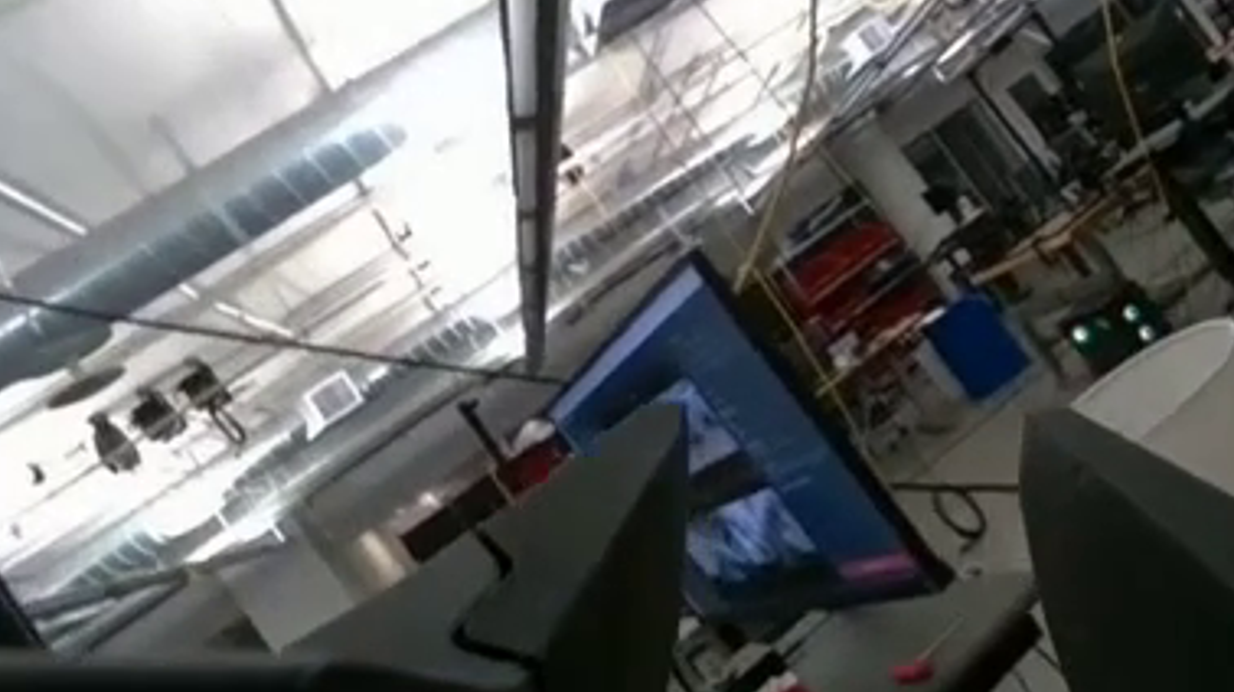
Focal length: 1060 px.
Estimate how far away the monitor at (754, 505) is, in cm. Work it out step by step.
Real size ≈ 41.8 cm
Edge pixels: (618, 330), (834, 609)
Size in pixels = √((834 − 618)² + (609 − 330)²) = 353 px
Depth = focal length × real size ÷ size in pixels = 1060 × 41.8 ÷ 353 = 125.5 cm
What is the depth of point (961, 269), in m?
5.735
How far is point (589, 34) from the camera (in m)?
3.964
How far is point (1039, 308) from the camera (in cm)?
588.3
